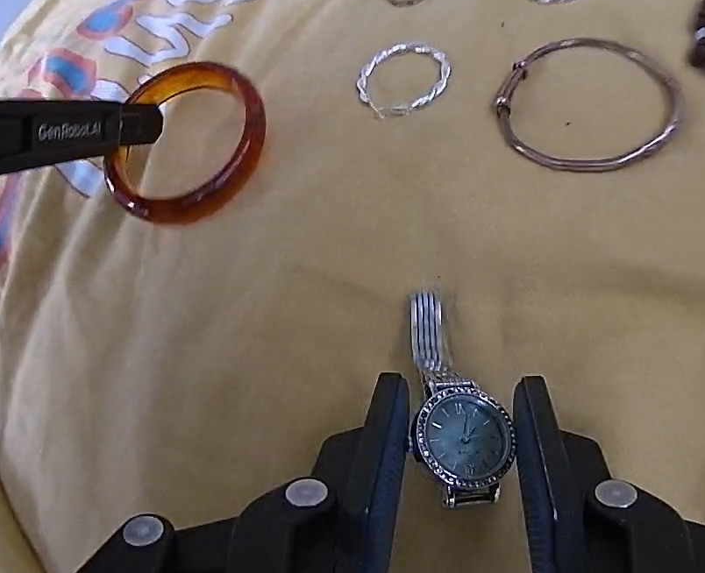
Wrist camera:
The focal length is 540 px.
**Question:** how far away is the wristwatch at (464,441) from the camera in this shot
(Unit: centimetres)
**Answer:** 10.8 cm

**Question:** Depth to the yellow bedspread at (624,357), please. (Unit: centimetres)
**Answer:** 13.2 cm

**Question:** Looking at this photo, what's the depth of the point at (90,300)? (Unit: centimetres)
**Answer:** 21.9 cm

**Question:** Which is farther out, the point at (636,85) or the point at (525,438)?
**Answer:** the point at (636,85)

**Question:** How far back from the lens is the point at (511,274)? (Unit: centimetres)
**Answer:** 15.7 cm

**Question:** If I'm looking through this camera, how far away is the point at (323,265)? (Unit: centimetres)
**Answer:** 18.2 cm

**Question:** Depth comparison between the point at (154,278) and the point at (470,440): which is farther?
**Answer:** the point at (154,278)

